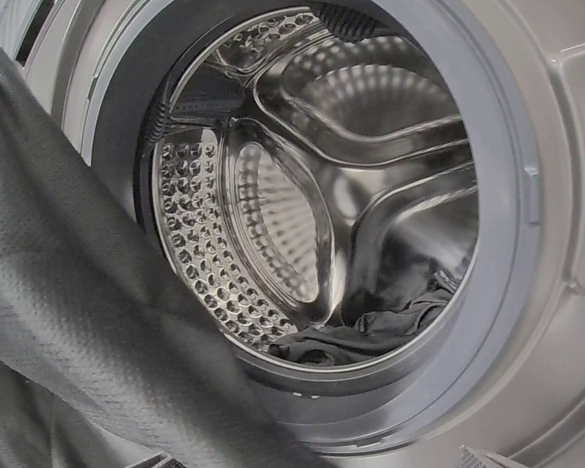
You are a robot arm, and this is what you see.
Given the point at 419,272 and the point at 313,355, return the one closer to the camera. The point at 313,355
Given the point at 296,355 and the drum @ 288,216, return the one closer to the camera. The point at 296,355
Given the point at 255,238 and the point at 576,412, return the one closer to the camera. The point at 576,412
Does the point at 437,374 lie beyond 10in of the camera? No
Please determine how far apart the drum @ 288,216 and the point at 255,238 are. 3.2in
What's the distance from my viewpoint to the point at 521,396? 3.7in
